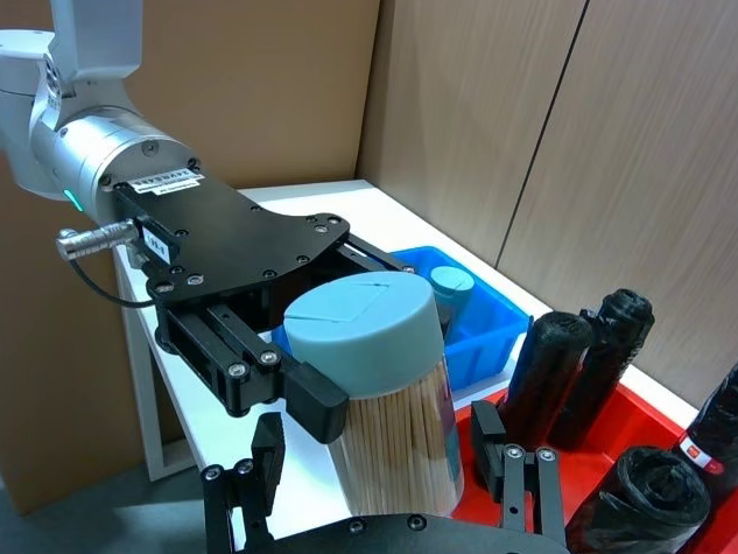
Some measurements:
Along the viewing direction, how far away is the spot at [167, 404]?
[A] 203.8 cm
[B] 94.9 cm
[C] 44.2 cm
B
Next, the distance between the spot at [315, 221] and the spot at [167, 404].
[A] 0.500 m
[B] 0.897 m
B
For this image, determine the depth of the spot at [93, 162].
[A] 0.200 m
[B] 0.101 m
A
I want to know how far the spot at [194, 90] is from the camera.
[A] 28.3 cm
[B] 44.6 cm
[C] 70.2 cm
C
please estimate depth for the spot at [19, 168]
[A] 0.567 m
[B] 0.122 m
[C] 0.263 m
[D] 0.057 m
C
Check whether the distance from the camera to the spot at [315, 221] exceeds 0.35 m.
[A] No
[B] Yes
A
